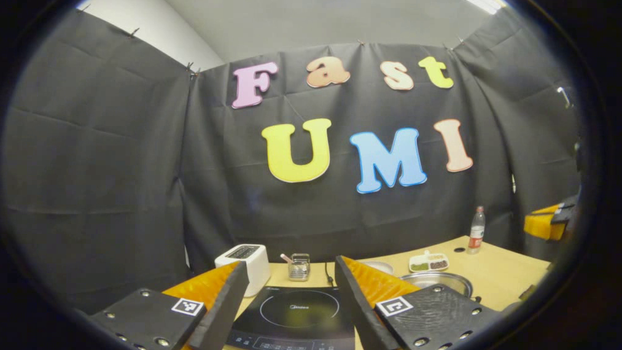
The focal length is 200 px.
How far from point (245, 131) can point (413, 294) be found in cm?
102.5

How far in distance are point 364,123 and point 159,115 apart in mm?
1128

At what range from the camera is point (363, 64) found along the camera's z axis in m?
0.983

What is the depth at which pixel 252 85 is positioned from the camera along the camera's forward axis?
3.303 feet

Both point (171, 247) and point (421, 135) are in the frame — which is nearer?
point (171, 247)

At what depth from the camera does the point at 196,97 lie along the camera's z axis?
98.9 centimetres

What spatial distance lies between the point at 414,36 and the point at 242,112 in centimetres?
250.3

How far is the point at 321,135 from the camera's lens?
0.945m

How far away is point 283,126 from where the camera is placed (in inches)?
37.47

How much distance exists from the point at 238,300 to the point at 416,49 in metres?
1.635

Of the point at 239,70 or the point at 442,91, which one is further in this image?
the point at 239,70

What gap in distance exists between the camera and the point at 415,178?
2.876ft

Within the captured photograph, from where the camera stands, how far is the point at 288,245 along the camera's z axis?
89.7 centimetres

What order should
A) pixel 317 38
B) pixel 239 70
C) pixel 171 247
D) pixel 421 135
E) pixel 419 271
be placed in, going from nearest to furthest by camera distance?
pixel 419 271, pixel 171 247, pixel 421 135, pixel 239 70, pixel 317 38

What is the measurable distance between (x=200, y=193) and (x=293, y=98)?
770 mm

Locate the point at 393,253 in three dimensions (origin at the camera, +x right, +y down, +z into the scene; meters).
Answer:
(0.414, 0.445, 0.844)

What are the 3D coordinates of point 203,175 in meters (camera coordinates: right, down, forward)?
(-0.564, 0.012, 0.927)

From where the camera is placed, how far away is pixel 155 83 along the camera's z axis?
0.761m

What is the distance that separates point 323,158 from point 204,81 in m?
1.001

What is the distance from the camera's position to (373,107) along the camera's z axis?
953 millimetres

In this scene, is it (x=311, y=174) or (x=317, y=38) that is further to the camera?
(x=317, y=38)

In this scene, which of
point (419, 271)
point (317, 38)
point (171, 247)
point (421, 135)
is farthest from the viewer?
point (317, 38)

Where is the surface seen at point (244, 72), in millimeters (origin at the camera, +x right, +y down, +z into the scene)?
(-406, -730, 1030)
